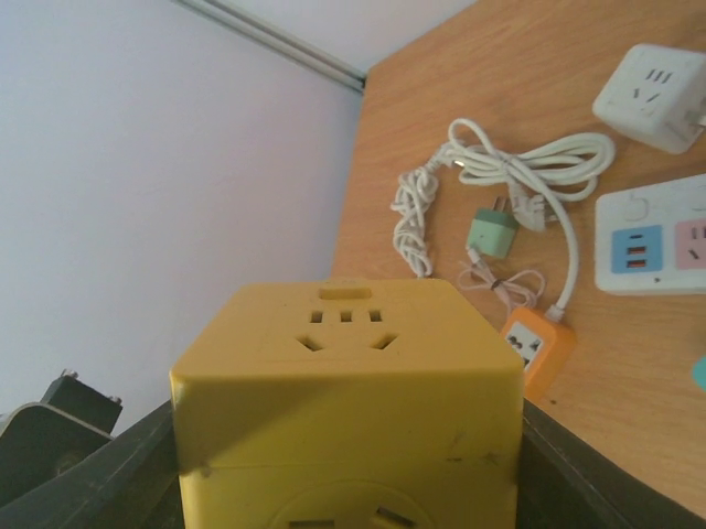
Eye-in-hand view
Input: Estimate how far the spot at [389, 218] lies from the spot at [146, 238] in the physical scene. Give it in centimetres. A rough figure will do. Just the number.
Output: 36
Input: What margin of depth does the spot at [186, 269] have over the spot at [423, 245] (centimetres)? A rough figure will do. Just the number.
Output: 13
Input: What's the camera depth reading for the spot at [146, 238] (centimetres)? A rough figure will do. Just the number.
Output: 63
